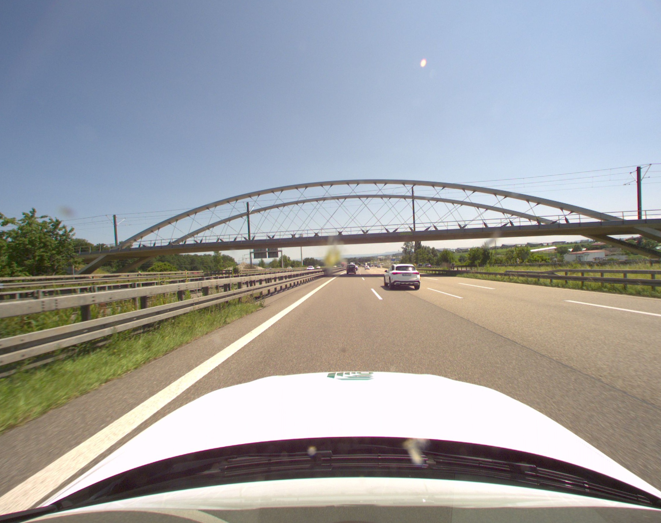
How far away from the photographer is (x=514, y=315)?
8.00 meters

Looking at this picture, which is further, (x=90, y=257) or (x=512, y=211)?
(x=90, y=257)

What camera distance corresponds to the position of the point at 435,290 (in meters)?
16.5

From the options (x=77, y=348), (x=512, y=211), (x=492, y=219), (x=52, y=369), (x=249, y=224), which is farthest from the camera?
(x=249, y=224)

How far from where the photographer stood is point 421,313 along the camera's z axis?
28.4 ft

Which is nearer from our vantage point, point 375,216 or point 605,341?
point 605,341

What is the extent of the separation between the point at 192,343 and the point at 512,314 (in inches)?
340

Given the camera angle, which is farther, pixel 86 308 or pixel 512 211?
pixel 512 211

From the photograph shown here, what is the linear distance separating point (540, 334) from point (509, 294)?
30.2 feet

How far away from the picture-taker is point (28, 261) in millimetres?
25078

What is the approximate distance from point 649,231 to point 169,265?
203 ft

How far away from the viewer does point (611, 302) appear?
10321 millimetres

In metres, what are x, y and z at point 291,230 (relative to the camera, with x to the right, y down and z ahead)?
(-5.80, -4.68, 44.19)

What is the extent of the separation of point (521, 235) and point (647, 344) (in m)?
46.1

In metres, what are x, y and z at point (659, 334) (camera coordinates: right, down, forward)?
(6.87, 1.51, 5.51)

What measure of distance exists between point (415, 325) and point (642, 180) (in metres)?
50.1

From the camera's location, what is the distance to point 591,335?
18.5 ft

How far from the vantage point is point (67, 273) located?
27.4m

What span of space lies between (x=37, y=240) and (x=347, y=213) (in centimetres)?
3232

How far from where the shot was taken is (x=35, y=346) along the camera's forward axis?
155 inches

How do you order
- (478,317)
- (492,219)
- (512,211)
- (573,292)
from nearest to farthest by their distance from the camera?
1. (478,317)
2. (573,292)
3. (492,219)
4. (512,211)

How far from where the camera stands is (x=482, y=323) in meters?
7.02

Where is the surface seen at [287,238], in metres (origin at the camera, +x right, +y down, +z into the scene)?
(-6.52, -3.54, 44.35)
